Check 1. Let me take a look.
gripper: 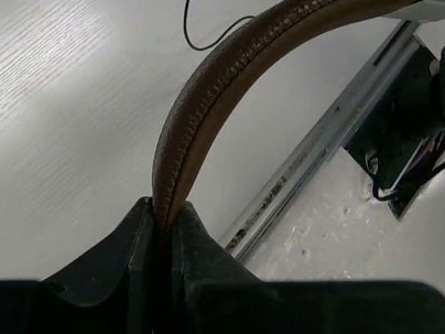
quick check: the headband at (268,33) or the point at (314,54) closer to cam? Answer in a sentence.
Of the headband at (268,33) and the point at (314,54), the one in front from the camera's view is the headband at (268,33).
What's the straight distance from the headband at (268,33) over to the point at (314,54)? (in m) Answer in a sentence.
The direct distance between the headband at (268,33) and the point at (314,54) works out to 0.405 m.
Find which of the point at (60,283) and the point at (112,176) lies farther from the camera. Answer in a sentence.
Between the point at (60,283) and the point at (112,176), the greater distance from the camera belongs to the point at (112,176).
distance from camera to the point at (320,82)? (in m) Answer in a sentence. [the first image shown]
Measured from the camera, the point at (320,82) is 0.499 m away.
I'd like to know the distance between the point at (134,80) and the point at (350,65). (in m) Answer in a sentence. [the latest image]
The real-world distance between the point at (134,80) and the point at (350,65) is approximately 0.266 m.
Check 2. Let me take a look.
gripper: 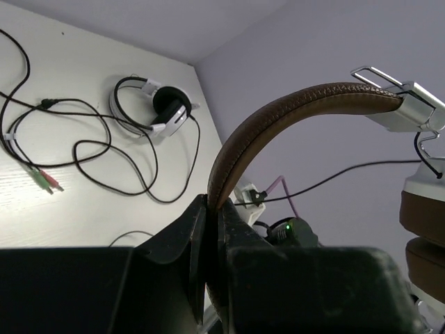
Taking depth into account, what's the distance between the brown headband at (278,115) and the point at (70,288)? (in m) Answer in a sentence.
In the real scene, the brown headband at (278,115) and the point at (70,288) are separated by 0.103 m, point to point.
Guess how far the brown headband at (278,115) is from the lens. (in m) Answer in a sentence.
The depth at the brown headband at (278,115) is 0.117 m.
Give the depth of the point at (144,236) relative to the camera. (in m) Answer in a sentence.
The point at (144,236) appears at a camera distance of 0.560 m.
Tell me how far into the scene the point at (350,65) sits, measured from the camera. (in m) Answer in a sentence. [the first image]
The distance between the lens and the point at (350,65) is 0.523 m.
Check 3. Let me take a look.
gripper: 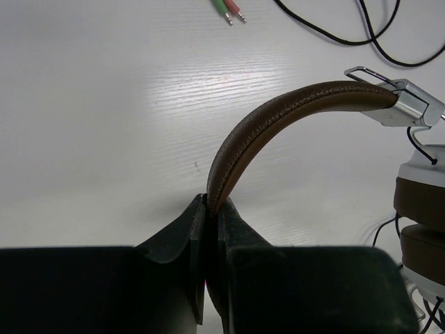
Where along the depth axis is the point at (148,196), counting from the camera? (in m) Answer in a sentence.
Looking through the camera, the point at (148,196) is about 0.286 m away.
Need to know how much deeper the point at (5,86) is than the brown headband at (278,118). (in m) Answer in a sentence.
Along the depth axis, the point at (5,86) lies beyond the brown headband at (278,118) by 0.135 m.
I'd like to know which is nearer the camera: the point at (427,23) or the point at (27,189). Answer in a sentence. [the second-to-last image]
Measured from the camera, the closer of the point at (427,23) and the point at (27,189) is the point at (27,189).
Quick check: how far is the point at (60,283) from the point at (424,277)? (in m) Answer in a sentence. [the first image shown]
Measured in 3D, the distance from the point at (60,283) to the point at (424,277) is 0.523 m.
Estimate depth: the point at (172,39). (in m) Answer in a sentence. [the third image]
Seen from the camera, the point at (172,39) lies at a depth of 0.294 m.
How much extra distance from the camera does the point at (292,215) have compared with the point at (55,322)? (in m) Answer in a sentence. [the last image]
Seen from the camera, the point at (292,215) lies further off than the point at (55,322) by about 0.300 m.
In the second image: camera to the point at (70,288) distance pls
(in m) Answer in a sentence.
The point at (70,288) has a depth from the camera of 0.030 m.
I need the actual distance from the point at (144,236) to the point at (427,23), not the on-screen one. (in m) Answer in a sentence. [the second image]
The distance from the point at (144,236) to the point at (427,23) is 0.825 m.
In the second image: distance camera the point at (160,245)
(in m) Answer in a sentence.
The depth of the point at (160,245) is 0.080 m.
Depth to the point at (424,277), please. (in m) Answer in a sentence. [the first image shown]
The z-distance from the camera to the point at (424,277) is 0.515 m.
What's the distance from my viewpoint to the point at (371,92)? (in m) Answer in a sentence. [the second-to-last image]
The point at (371,92) has a depth from the camera of 0.123 m.
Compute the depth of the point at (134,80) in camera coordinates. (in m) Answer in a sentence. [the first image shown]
From the lens, the point at (134,80) is about 0.402 m away.
